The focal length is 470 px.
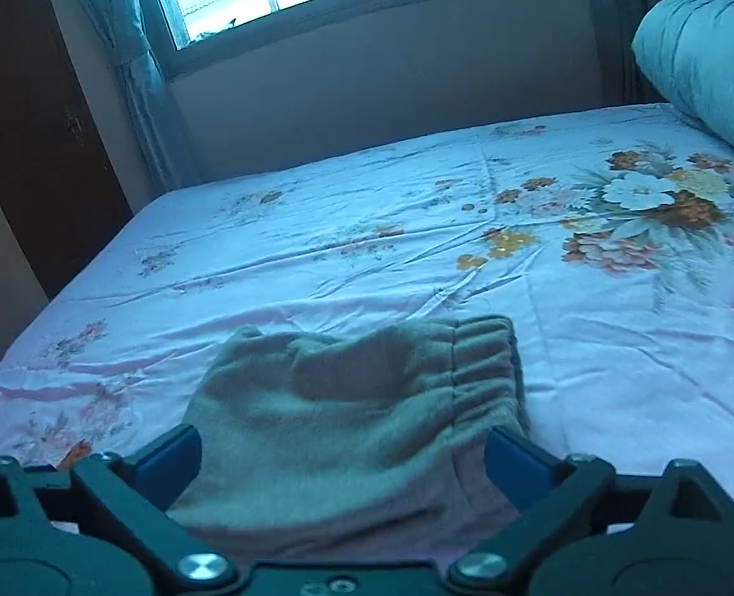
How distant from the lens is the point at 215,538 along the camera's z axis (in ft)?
0.894

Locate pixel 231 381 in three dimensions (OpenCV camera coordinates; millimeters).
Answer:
(-122, 75, 412)

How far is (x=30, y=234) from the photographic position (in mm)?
1964

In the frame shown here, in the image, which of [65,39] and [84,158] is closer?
[65,39]

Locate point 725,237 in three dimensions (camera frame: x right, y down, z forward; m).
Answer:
(0.443, -0.081, 0.458)

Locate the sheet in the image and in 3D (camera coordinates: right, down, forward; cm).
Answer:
(642, 347), at (24.4, 4.0, 36.6)

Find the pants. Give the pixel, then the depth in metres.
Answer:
[356,410], 0.360 metres

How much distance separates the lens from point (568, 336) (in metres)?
0.408

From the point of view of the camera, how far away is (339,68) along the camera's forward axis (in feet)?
4.845

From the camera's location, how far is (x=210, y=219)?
1.050 m

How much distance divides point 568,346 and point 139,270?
32.28 inches

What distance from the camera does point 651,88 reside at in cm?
124.3

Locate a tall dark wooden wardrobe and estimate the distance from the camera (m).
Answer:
[20,98], 1.581 m

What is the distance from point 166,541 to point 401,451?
0.257 m

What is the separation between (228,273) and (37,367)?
0.371 metres

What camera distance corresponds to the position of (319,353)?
40.6cm

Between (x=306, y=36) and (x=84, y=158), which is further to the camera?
(x=84, y=158)

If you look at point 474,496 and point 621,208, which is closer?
point 474,496

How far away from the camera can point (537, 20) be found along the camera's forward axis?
1.323m

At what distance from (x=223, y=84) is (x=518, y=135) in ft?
3.626
